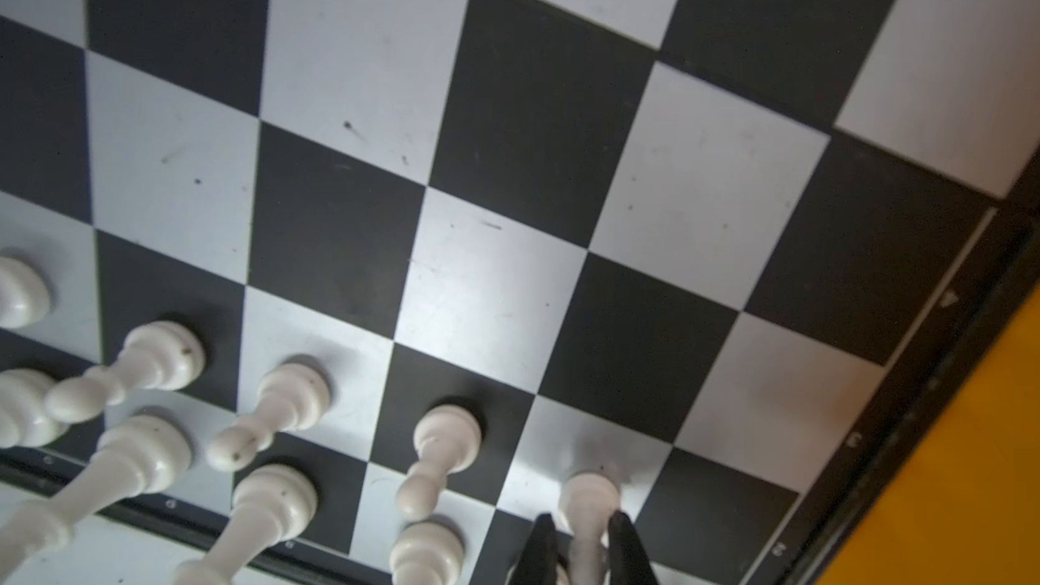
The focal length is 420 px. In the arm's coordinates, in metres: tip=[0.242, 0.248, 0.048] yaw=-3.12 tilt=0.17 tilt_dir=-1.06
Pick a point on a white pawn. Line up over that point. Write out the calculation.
White pawn: at (589, 499)
Spot straight below the gripper: (573, 536)
Error right in the image ≈ 0.003 m
Error up in the image ≈ 0.005 m
Image right, in the arm's axes = (cos(yaw), sin(yaw)) = (cos(-3.12), sin(-3.12)) = (-1.000, -0.022)
Image up, in the arm's axes = (-sin(yaw), cos(yaw)) = (0.022, -1.000)
Move = error right * image right + error up * image up = 0.003 * (-1.000, -0.022) + 0.005 * (0.022, -1.000) = (-0.003, -0.005) m
New position = tip + move = (0.242, 0.248) + (-0.003, -0.005) = (0.239, 0.243) m
Length of the move = sqrt((-0.003)^2 + (-0.005)^2) = 0.006 m
Lined up before moving (within 0.02 m)? 0.006 < 0.02, so yes
